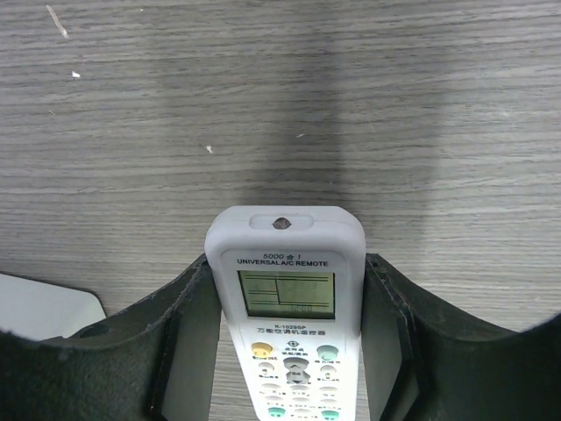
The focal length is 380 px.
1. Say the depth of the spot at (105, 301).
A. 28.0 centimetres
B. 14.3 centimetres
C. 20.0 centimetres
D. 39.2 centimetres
C
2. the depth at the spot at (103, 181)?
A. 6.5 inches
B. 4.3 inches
A
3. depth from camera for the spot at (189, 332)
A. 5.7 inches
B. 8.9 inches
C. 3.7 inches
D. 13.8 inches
C
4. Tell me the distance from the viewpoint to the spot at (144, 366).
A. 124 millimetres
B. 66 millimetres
B
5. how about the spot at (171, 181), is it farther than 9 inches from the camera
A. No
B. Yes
A
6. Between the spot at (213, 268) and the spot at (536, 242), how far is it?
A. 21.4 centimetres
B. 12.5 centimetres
B
